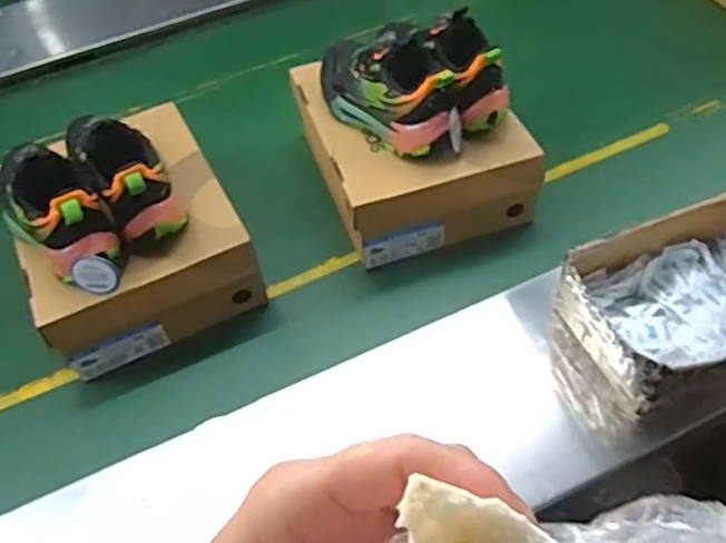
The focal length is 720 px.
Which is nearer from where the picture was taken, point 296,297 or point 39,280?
point 39,280

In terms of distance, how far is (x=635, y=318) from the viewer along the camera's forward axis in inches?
30.18

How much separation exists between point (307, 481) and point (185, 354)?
0.689 metres

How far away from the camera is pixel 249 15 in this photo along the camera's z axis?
1.352 meters

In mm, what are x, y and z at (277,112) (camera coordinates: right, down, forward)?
(-140, -260, 1185)

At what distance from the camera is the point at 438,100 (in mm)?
813

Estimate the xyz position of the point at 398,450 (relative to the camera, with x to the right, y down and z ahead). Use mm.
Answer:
(9, 48, 194)

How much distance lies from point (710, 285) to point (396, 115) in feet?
1.286

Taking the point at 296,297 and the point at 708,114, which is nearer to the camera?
the point at 296,297

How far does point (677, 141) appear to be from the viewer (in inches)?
40.28

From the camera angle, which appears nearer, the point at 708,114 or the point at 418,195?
the point at 418,195

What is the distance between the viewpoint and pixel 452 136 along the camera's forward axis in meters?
0.836

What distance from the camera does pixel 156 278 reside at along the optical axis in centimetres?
78.4

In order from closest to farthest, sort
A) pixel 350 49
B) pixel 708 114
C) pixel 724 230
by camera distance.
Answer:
pixel 724 230 < pixel 350 49 < pixel 708 114

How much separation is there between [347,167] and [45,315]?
37.5 centimetres

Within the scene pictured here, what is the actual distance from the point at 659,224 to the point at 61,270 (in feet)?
2.056

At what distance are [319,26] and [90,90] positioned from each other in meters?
0.438

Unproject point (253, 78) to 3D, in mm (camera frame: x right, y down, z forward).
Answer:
(-184, -325, 1214)

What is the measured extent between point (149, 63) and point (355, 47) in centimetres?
59.4

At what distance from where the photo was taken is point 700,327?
0.744 meters

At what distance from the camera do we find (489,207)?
89.3cm

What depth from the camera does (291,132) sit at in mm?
1178

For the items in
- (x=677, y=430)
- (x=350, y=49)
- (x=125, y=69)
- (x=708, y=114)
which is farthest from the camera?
(x=125, y=69)
